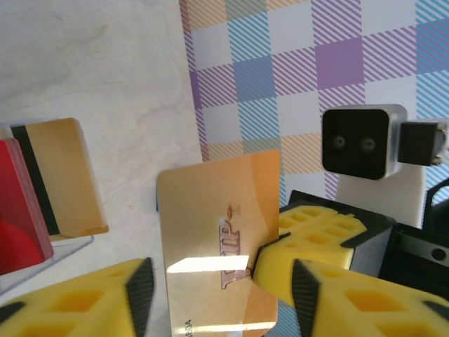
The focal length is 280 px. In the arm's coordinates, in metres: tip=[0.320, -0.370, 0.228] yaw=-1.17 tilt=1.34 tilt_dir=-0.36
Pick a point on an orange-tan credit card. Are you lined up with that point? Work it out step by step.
Orange-tan credit card: at (217, 239)
Going straight down, the gripper lands at: (186, 273)
Error right in the image ~ 0.005 m
Error up in the image ~ 0.012 m
Image right, in the arm's axes = (cos(yaw), sin(yaw)) = (cos(-1.17), sin(-1.17)) = (0.390, -0.921)
Image up, in the arm's axes = (-sin(yaw), cos(yaw)) = (0.921, 0.390)
Move = error right * image right + error up * image up = 0.005 * (0.390, -0.921) + 0.012 * (0.921, 0.390) = (0.013, 0.000) m
Target = tip + move = (0.320, -0.370) + (0.013, 0.000) = (0.333, -0.370) m
Length of the move = sqrt(0.013**2 + 0.000**2) = 0.013 m
Lined up (within 0.02 m)? 0.013 < 0.02, so yes
